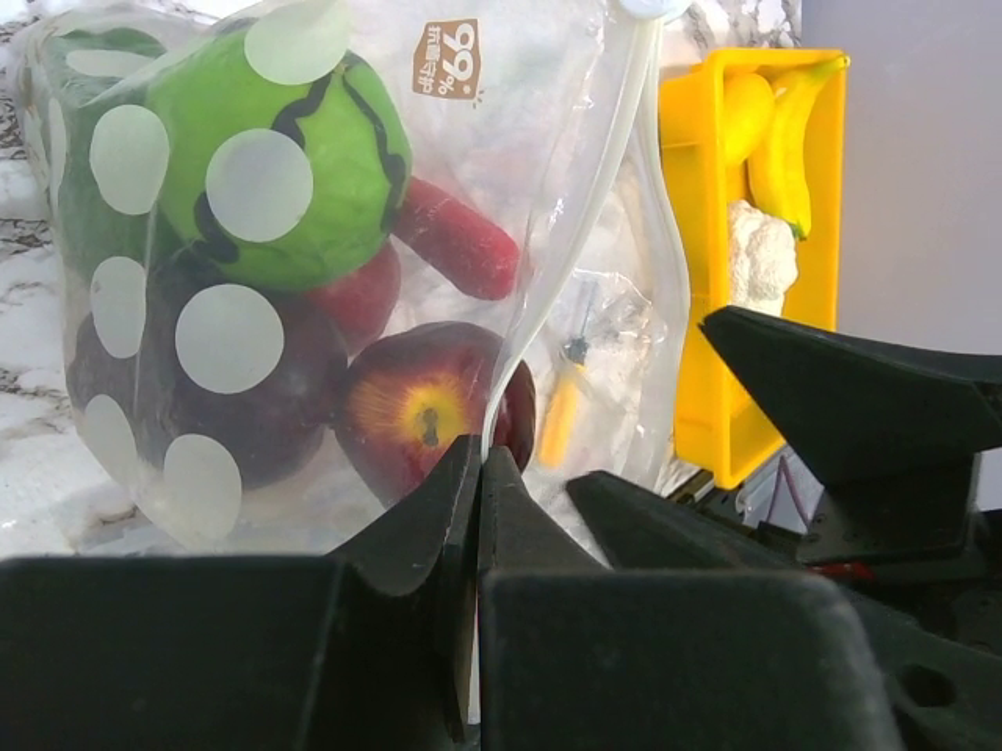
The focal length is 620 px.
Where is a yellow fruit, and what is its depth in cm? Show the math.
Location: (749, 102)
Endpoints: (748, 74), (748, 154)
Apparent size = 154 - 74 = 80 px
Real size: about 6.5 cm
Distance = focal length * real size / apparent size = 620 * 6.5 / 80 = 50.4 cm
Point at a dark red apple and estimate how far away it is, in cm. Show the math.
Location: (360, 301)
Endpoints: (351, 274), (384, 325)
Apparent size = sqrt((384 - 351)^2 + (325 - 274)^2) = 61 px
Real size: about 1.6 cm
Distance = focal length * real size / apparent size = 620 * 1.6 / 61 = 16.3 cm
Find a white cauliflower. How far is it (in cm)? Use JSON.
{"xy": [763, 243], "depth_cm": 50.5}
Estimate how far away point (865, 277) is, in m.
0.721
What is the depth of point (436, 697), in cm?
6.9
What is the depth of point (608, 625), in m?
0.032
